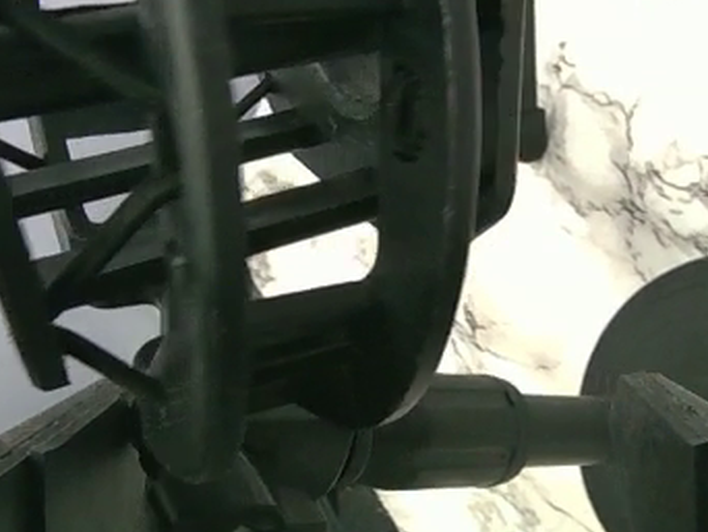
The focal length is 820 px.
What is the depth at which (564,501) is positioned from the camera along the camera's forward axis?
29.6 cm

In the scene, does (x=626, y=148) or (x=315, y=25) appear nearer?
(x=315, y=25)

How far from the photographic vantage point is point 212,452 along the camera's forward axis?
0.090 metres

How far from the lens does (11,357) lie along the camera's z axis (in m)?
0.656

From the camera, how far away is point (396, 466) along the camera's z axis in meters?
0.164

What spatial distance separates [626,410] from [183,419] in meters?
0.084

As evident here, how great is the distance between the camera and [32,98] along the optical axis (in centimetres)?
8.2

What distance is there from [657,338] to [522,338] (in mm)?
76

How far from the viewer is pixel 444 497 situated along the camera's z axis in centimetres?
35.1

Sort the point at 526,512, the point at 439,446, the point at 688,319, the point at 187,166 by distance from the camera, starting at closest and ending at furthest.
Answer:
1. the point at 187,166
2. the point at 439,446
3. the point at 688,319
4. the point at 526,512

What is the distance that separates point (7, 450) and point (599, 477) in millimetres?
209

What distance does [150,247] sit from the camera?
8.8 cm

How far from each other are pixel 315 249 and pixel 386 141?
0.381 metres

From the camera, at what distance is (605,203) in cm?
30.4

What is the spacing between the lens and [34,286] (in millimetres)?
84

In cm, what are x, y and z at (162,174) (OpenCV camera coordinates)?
(-1.8, -0.9, 8.1)

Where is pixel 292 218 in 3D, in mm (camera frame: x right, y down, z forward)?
(-8, -6, 103)

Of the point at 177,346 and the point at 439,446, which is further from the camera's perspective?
the point at 439,446

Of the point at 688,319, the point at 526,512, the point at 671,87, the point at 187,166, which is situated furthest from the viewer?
the point at 526,512

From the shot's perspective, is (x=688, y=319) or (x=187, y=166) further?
(x=688, y=319)

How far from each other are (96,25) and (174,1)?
0.014 meters

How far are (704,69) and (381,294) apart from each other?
223 mm

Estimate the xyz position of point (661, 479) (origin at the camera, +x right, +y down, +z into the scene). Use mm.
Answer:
(47, 32, 119)
